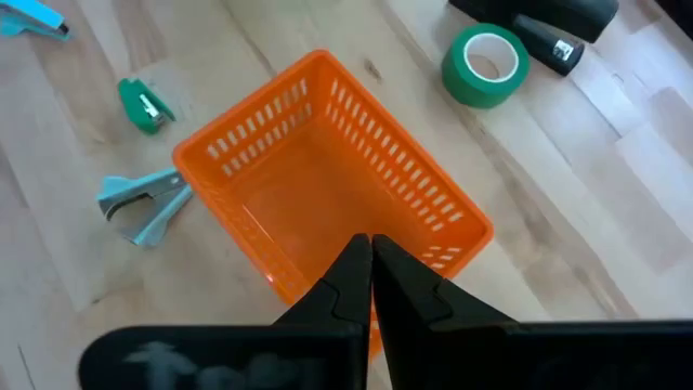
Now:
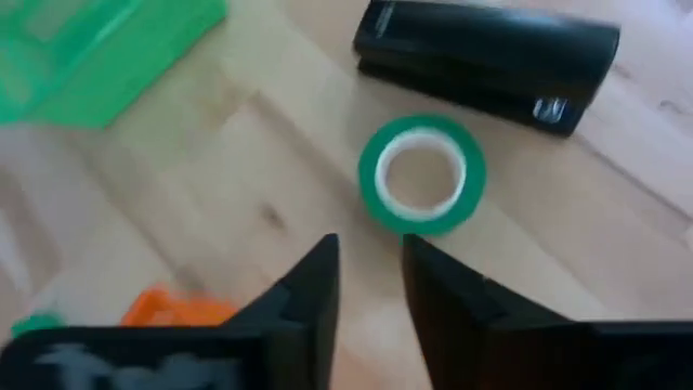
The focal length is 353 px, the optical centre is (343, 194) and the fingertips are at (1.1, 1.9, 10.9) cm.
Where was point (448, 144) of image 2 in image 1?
[511, 44]
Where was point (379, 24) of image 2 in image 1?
out of view
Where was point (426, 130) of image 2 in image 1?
[498, 33]
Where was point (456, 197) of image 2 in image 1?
[511, 74]
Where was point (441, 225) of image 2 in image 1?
[501, 89]
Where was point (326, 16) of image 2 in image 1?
out of view
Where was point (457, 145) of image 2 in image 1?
[515, 46]
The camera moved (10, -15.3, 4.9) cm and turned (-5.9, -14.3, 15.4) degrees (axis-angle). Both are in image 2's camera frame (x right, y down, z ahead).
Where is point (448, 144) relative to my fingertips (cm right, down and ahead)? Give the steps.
Same point in image 1: (511, 44)
Lens distortion: small
Without the rotation = (511, 44) rotated by (5.9, 14.3, -15.4) degrees = (585, -93)
Shift in y = -93 − 144 = -237 px
Pixels from centre = -93 − 194 = -287 px
Depth = (focal length × move down − pixels from centre × move ahead) / shift = (353 × (-15.3) − (-287) × 4.9) / (-237) = (-5400.9 − (-1406.3)) / (-237) = -3994.6 / (-237) = 16.9 cm
Right of the camera = (x − centre x) × depth / focal length = (448 − 343) × 16.9 / 353 = 5.0 cm
Down from the camera = (y − centre y) × depth / focal length = (144 − 194) × 16.9 / 353 = -2.4 cm
From the fingertips = (right, down, depth) − fingertips = (5.0, -2.4, 16.9) − (1.1, 1.9, 10.9) = (3.9, -4.3, 6.0) cm
If I closed now, would that point be between the fingertips? no
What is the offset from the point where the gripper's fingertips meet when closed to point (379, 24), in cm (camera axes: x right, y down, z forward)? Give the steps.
Same point in image 1: out of view, so can't triangulate
Depth ≈ 17.3 cm
Right of the camera = (x − centre x) × depth / focal length = (379 − 343) × 17.3 / 353 = 1.8 cm
Down from the camera = (y − centre y) × depth / focal length = (24 − 194) × 17.3 / 353 = -8.3 cm
From the fingertips = (right, down, depth) − fingertips = (1.8, -8.3, 17.3) − (1.1, 1.9, 10.9) = (0.7, -10.2, 6.4) cm
If I closed now, would that point be between the fingertips? no
